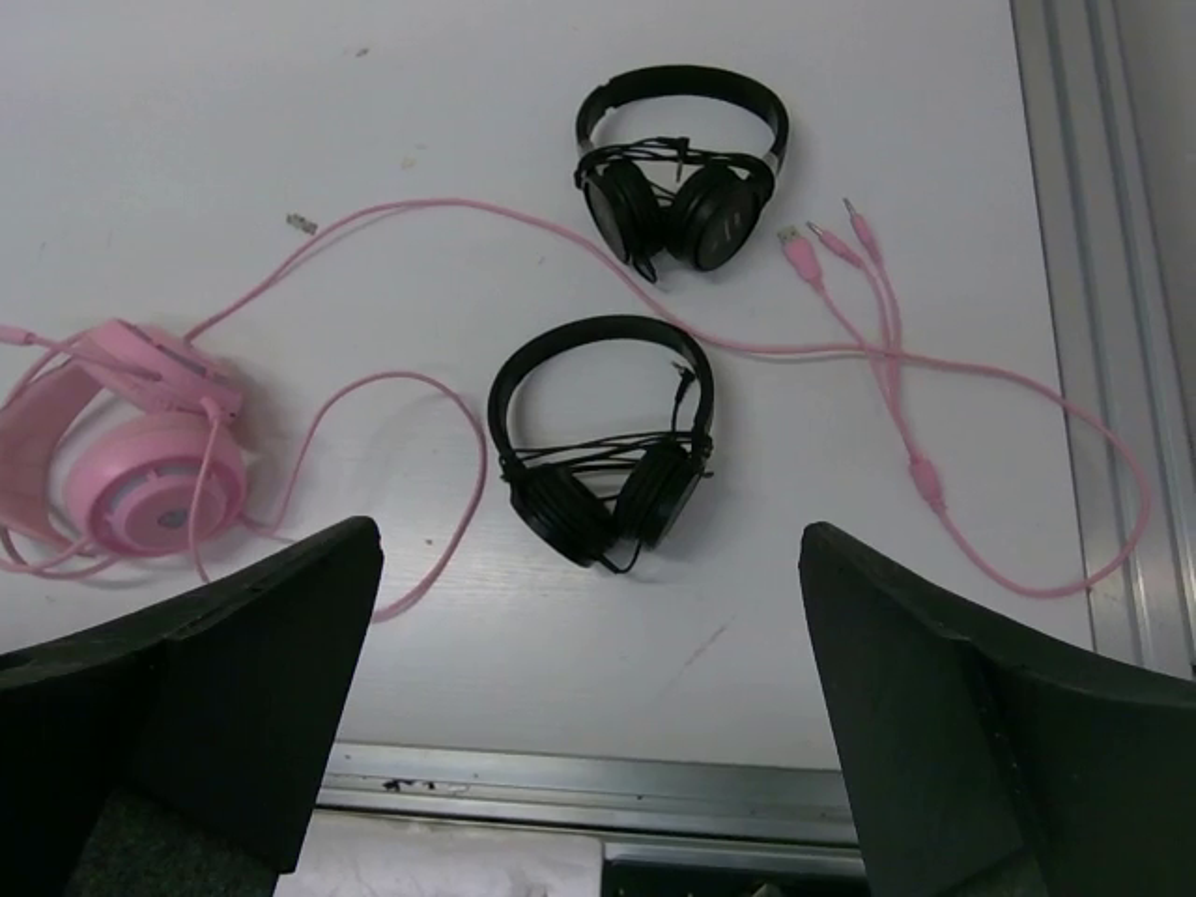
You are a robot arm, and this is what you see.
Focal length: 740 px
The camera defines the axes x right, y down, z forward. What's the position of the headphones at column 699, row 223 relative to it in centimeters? (5.6, -14.3, 47.8)
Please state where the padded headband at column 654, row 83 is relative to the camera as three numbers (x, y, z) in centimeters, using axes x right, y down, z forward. (3.1, -27.6, 56.0)
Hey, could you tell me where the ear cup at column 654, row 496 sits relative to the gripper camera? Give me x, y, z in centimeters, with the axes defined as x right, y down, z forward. (2.4, 3.1, 43.5)
